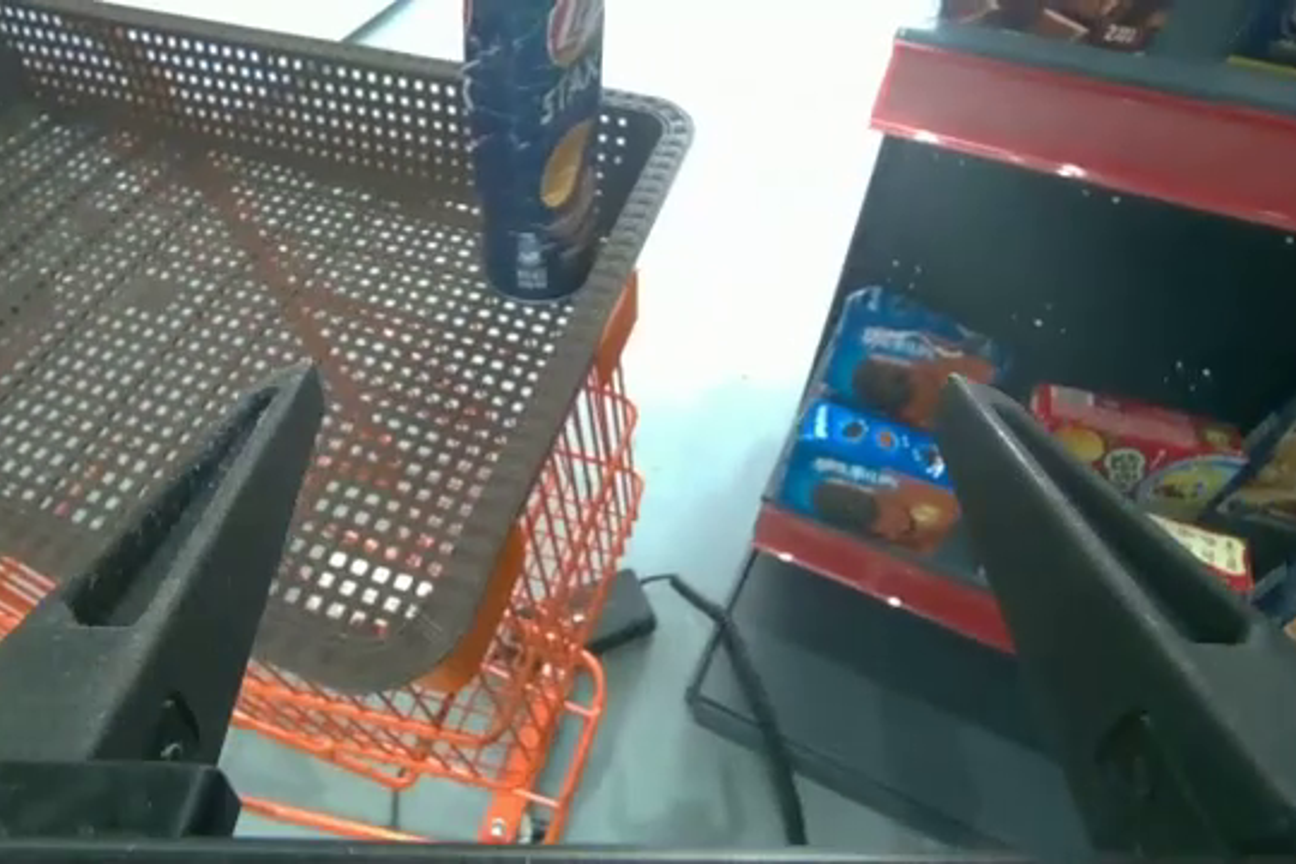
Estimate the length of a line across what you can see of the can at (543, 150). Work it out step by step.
Actual size ≈ 5.9 cm
Edge pixels: (471, 150), (596, 150)
Size in the image = 596 - 471 = 125 px
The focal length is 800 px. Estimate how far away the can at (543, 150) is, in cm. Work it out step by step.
Distance = focal length · actual size / size in the image = 800 · 5.9 / 125 = 37.8 cm
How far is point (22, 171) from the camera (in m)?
0.525
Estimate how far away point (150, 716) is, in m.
0.078
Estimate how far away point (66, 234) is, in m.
0.491
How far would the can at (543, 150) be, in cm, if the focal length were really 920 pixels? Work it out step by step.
Distance = focal length · actual size / size in the image = 920 · 5.9 / 125 = 43.4 cm
